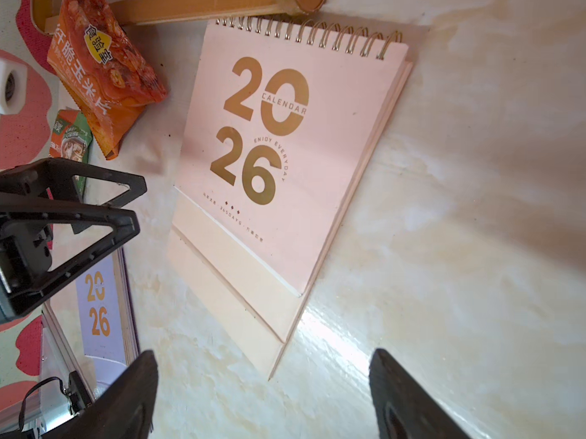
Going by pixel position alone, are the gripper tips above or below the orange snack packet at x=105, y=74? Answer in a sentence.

The gripper tips appear below the orange snack packet at x=105, y=74 in the picture.

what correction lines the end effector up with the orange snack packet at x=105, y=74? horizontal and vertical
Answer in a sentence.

Move 5.7 in to the left and 2.9 in up to align with the orange snack packet at x=105, y=74.

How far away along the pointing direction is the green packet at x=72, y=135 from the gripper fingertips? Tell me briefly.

Close to 13.8 in.

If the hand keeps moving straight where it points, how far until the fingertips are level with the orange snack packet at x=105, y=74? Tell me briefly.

It's 8.7 in.

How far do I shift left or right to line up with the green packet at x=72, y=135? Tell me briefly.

11.0 in to the left, roughly.

